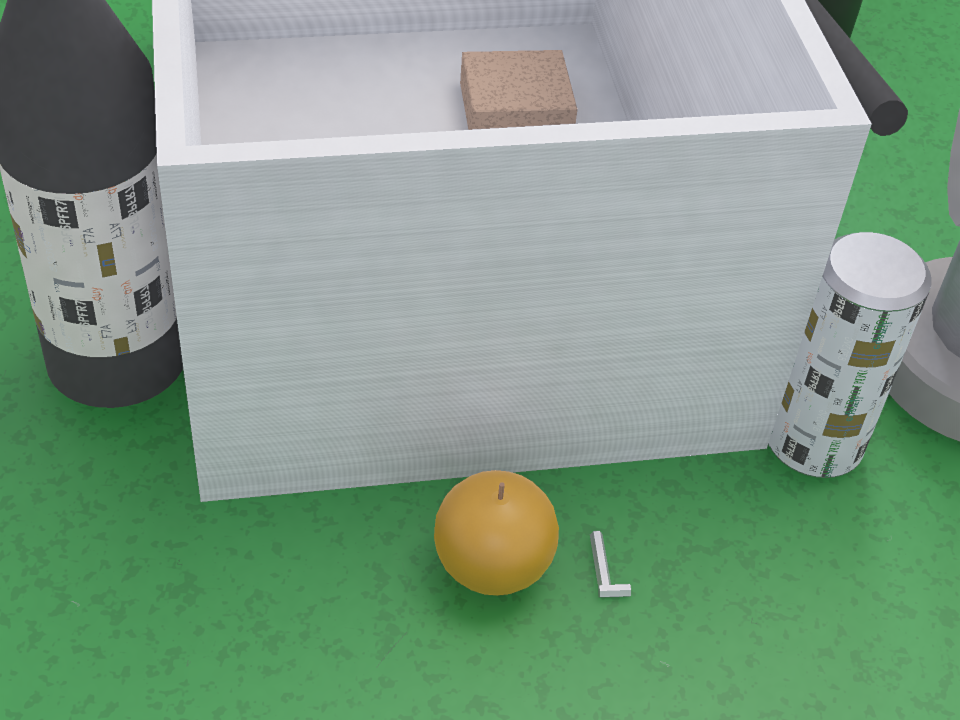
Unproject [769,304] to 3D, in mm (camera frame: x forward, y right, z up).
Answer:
(706, 139, 27)

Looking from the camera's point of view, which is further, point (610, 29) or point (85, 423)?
point (610, 29)

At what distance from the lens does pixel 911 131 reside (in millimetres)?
988

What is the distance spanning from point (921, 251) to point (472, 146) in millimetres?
410

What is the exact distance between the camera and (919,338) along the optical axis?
0.806 m

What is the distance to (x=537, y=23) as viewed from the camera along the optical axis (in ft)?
3.400

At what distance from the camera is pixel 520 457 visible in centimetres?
76.2

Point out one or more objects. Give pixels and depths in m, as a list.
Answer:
- box [516, 89]: 0.944 m

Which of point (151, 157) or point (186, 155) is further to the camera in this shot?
point (151, 157)

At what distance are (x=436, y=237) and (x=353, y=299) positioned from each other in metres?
0.050

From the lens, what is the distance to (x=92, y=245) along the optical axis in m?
0.698

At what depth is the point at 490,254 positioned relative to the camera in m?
0.650

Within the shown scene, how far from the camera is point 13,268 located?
0.849m

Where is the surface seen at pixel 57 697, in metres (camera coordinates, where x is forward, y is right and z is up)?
(0.667, -0.191, -0.153)

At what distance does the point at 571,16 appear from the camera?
3.402 ft

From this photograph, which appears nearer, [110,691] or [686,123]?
[686,123]

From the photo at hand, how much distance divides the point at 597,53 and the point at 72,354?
44.6cm
